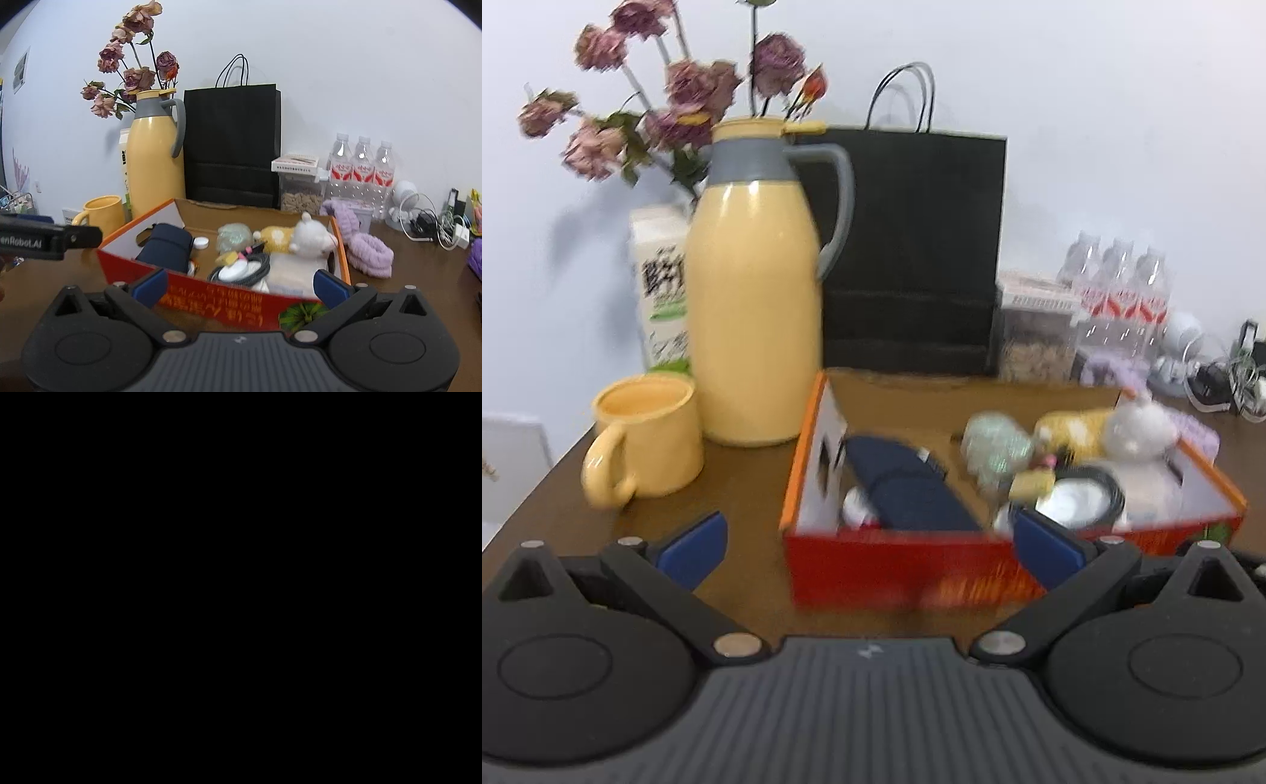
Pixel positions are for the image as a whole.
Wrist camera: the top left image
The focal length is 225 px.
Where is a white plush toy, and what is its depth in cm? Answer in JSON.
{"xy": [313, 237], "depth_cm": 27.7}
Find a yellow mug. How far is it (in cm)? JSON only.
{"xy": [101, 211], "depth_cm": 40.4}
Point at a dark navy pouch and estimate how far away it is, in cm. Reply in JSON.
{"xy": [169, 247], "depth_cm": 31.1}
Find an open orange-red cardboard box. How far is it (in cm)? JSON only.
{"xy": [229, 305], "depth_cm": 22.7}
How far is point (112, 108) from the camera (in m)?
0.493
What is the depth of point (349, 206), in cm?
47.4
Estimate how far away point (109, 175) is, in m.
0.823
